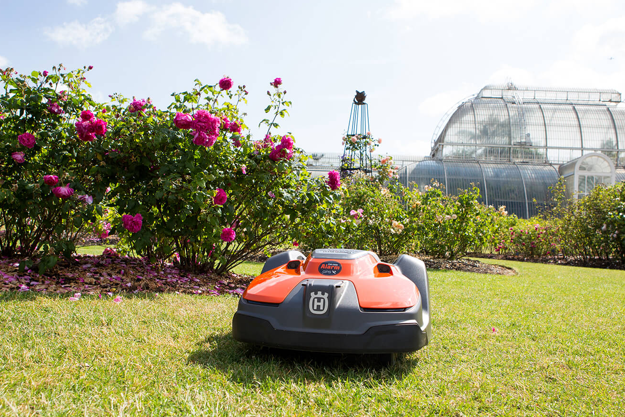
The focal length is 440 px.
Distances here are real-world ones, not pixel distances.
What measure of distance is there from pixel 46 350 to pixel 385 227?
7.19 meters

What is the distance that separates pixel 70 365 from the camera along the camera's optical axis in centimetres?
223

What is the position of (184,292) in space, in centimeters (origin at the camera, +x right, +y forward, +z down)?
(-129, 443, 85)

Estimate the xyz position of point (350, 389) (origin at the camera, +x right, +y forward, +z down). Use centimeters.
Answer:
(19, 216, 89)

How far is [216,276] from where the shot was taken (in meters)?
5.39

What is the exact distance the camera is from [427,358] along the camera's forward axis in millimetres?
2725

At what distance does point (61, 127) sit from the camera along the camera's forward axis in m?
4.22

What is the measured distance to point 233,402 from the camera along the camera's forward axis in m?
1.93

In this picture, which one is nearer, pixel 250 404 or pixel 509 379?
pixel 250 404

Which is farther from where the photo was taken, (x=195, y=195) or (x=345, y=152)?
(x=345, y=152)

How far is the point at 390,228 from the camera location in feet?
29.2

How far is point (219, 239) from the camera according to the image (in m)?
4.61

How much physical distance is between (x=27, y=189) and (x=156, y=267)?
1.68m

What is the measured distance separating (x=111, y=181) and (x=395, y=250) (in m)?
6.40

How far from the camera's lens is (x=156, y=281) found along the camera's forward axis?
4571 mm

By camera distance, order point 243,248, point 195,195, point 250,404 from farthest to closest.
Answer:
point 243,248 > point 195,195 > point 250,404

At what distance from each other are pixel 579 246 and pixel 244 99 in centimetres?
1124

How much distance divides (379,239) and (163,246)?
5.13 m

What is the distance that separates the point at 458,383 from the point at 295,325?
89 centimetres

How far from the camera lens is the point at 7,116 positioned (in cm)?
415

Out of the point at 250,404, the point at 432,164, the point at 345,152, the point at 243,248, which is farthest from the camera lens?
the point at 432,164

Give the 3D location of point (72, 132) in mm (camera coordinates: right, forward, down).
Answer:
(-2275, 4202, -715)

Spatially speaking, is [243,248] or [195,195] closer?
[195,195]
